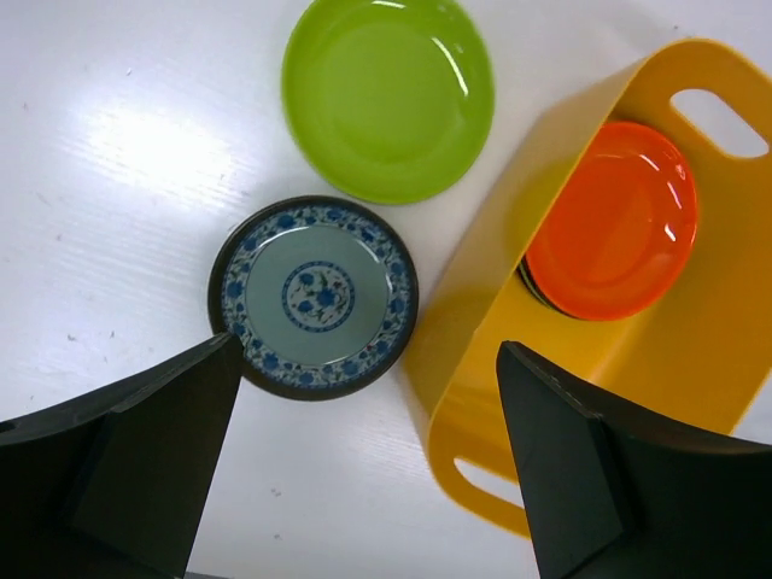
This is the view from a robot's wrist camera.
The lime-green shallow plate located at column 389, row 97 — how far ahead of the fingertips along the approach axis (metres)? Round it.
0.24
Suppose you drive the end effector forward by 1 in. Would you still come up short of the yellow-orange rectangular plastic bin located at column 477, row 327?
Yes.
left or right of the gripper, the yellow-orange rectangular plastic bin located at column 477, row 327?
right
